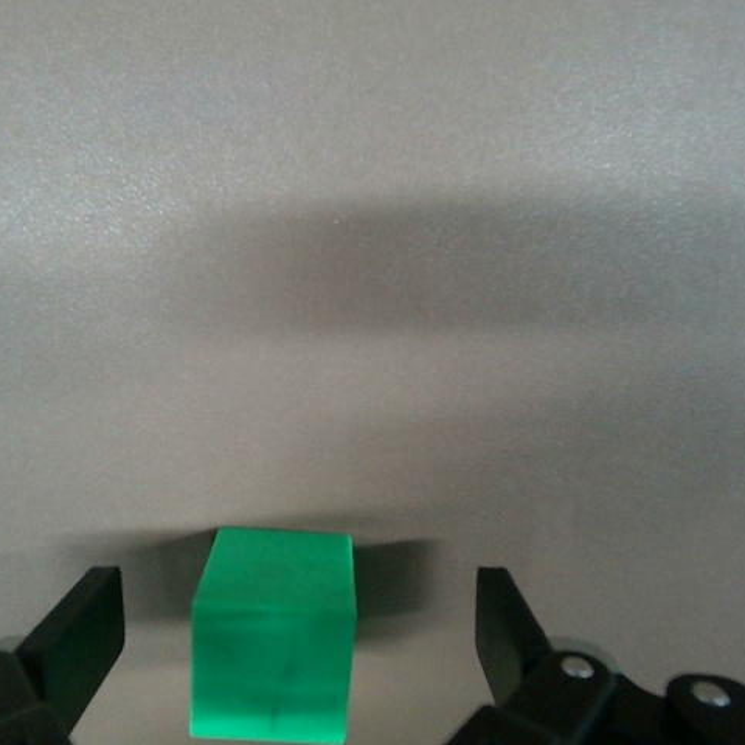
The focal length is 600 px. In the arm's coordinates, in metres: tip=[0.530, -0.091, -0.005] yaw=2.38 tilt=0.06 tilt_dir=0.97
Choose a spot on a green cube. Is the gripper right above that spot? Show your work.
Green cube: at (273, 609)
Going straight down, the gripper lands at: (300, 606)
Error right in the picture ≈ -0.003 m
Error up in the picture ≈ 0.021 m
Picture right, in the arm's axes = (cos(yaw), sin(yaw)) = (cos(2.38), sin(2.38)) = (-0.724, 0.690)
Picture up, in the arm's axes = (-sin(yaw), cos(yaw)) = (-0.690, -0.724)
Move = error right × picture right + error up × picture up = -0.003 × (-0.724, 0.690) + 0.021 × (-0.690, -0.724) = (-0.012, -0.017) m
Target = tip + move = (0.530, -0.091) + (-0.012, -0.017) = (0.518, -0.108) m
Distance to move = √((-0.012)² + (-0.017)²) = 0.021 m
Lined up (within 0.02 m)? 0.021 ≥ 0.02, so no
